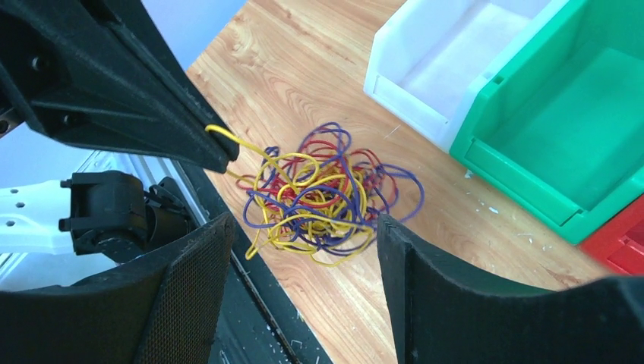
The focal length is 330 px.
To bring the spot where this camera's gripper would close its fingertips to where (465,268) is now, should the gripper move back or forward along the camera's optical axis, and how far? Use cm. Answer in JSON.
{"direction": "back", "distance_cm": 6.4}

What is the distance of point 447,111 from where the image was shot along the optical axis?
1.129 ft

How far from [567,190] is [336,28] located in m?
0.341

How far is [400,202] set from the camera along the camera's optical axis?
338 millimetres

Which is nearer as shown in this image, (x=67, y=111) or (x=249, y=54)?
(x=67, y=111)

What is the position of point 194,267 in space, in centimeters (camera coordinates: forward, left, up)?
(10.0, 3.8, -2.7)

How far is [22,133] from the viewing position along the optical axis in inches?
21.02

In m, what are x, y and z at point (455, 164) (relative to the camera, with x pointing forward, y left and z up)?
(0.326, -0.136, 0.016)

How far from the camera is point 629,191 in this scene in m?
0.201

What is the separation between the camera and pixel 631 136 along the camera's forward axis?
0.269 metres

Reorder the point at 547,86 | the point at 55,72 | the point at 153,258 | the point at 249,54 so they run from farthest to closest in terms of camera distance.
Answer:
the point at 249,54
the point at 547,86
the point at 55,72
the point at 153,258

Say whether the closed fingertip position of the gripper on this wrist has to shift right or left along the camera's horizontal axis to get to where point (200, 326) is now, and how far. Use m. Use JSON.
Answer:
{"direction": "left", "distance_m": 0.032}

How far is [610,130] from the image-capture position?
10.86 inches

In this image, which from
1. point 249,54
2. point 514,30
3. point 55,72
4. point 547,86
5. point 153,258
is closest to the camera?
point 153,258

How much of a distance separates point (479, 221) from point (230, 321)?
0.293 meters

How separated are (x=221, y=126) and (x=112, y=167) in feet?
1.780

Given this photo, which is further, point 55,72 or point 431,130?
point 431,130

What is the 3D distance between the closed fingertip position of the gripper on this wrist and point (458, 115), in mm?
196

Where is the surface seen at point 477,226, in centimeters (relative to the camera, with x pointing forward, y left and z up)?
(30.0, -14.6, -4.3)

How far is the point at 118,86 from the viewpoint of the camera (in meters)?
0.124

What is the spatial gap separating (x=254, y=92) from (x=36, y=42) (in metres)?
0.375

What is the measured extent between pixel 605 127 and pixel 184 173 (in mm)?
505

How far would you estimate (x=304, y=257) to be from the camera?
0.365 metres

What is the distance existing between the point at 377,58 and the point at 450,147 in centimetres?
11.8

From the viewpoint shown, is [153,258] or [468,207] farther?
[468,207]

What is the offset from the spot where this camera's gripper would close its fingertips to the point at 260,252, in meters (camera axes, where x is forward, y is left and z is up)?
(0.243, 0.065, -0.068)

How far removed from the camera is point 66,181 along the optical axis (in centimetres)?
33.1
